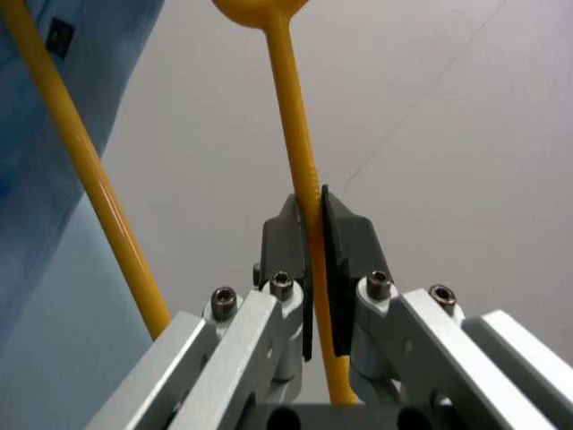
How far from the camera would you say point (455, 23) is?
Roughly 81.4 cm from the viewpoint.
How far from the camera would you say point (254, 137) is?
Roughly 73.2 cm from the viewpoint.
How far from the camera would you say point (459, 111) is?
Roughly 74.4 cm from the viewpoint.
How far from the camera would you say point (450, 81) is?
Roughly 76.7 cm from the viewpoint.
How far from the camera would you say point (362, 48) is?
Roughly 80.5 cm from the viewpoint.
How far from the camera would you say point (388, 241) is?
Roughly 66.0 cm from the viewpoint.
